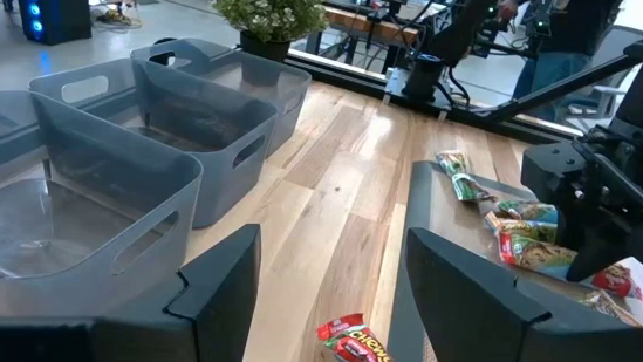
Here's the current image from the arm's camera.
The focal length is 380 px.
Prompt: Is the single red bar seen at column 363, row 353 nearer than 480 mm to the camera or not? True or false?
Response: true

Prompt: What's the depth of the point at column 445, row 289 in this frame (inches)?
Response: Its depth is about 3.4 in.

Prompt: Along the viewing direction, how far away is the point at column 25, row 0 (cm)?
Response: About 239.9 cm from the camera.

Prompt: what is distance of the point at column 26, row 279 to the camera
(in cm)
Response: Maybe 16.5 cm.

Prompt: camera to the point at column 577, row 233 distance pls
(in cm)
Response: Its depth is about 36.2 cm.

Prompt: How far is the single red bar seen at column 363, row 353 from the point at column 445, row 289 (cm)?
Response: 16.6 cm

